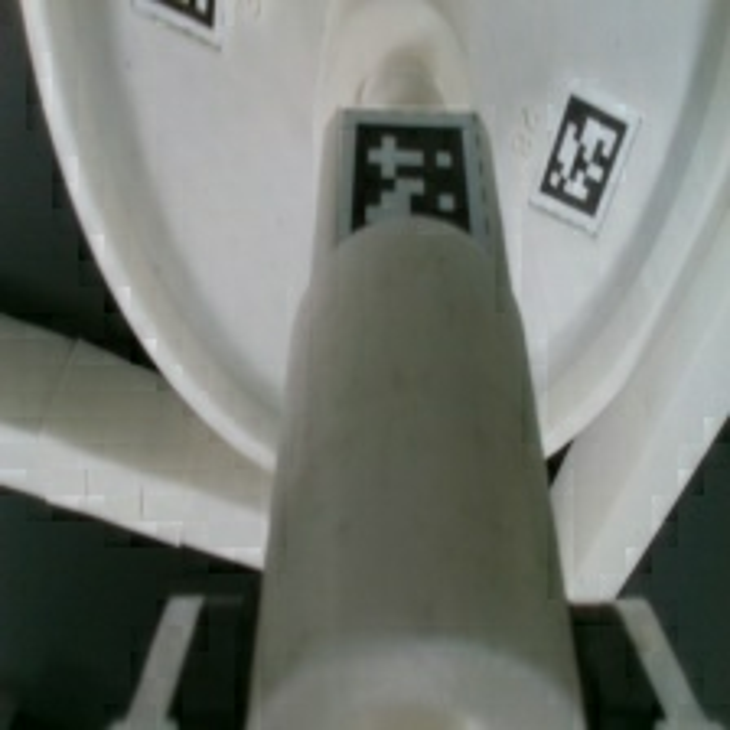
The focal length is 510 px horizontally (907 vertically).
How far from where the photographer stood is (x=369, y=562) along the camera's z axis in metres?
0.064

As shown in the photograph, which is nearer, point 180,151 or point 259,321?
point 180,151

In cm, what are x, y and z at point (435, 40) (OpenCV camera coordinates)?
(1.8, -5.0, 14.5)

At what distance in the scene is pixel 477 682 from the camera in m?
0.061

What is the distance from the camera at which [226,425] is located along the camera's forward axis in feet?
0.644

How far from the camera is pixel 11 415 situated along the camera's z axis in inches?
7.41

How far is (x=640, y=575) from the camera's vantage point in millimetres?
252

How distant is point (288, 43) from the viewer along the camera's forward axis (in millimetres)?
154

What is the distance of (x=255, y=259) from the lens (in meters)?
0.183

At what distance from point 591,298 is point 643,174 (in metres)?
0.029

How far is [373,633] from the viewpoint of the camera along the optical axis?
6.1 centimetres

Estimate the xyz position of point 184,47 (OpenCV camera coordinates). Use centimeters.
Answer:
(-5.6, -5.3, 15.5)

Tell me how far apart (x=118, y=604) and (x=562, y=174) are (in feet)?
0.811

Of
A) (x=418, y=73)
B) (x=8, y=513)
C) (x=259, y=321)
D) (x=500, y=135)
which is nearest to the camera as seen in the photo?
(x=418, y=73)

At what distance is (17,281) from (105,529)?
8.4cm

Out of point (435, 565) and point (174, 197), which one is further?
point (174, 197)

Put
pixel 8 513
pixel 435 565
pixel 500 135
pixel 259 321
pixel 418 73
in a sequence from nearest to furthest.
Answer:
1. pixel 435 565
2. pixel 418 73
3. pixel 500 135
4. pixel 259 321
5. pixel 8 513

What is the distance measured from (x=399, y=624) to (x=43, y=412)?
0.591 feet

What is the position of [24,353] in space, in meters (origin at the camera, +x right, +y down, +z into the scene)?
(-0.133, -0.001, 0.199)

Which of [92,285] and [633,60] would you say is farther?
[92,285]

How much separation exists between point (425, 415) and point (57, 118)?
0.137 m

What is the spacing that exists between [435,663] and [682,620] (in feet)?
0.858

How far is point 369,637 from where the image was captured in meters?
0.061
